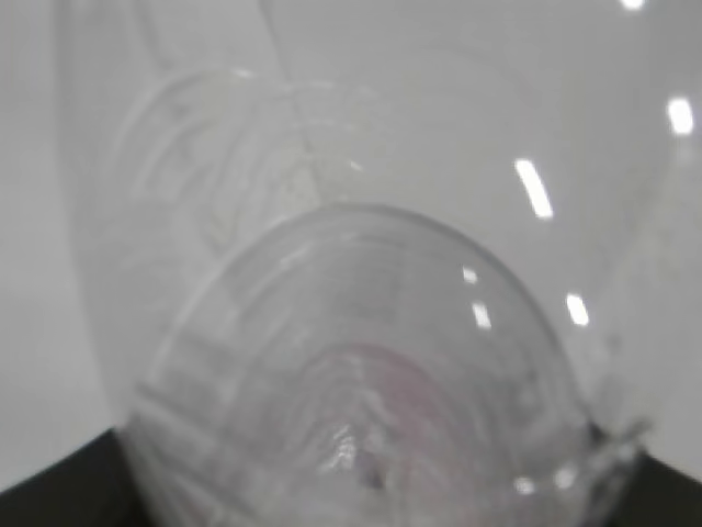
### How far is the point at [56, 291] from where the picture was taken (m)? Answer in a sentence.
The point at [56, 291] appears at a camera distance of 0.412 metres.

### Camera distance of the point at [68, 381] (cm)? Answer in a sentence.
The point at [68, 381] sits 41.7 centimetres from the camera.

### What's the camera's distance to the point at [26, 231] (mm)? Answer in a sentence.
The z-distance from the camera to the point at [26, 231] is 393 millimetres.

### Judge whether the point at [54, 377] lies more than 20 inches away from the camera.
no

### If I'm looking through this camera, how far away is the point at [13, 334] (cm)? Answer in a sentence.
Measured from the camera, the point at [13, 334] is 38.2 centimetres away.

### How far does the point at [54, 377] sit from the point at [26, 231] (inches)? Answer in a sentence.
The straight-line distance between the point at [26, 231] and the point at [54, 377] is 4.4 inches.

